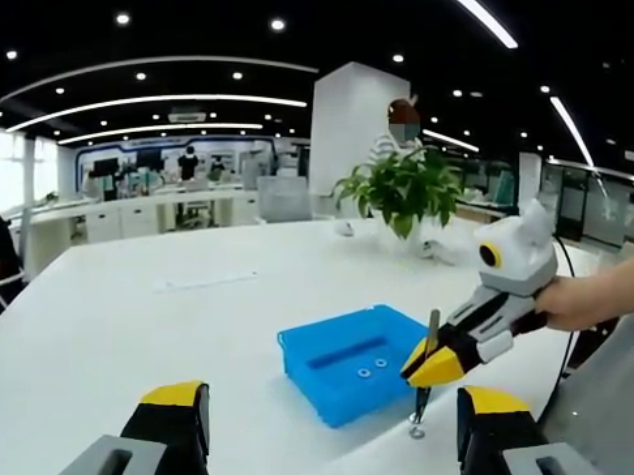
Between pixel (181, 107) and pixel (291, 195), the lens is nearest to pixel (291, 195).
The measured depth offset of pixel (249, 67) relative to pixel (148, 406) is 11.3 ft.
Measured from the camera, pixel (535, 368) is 0.9 ft away.
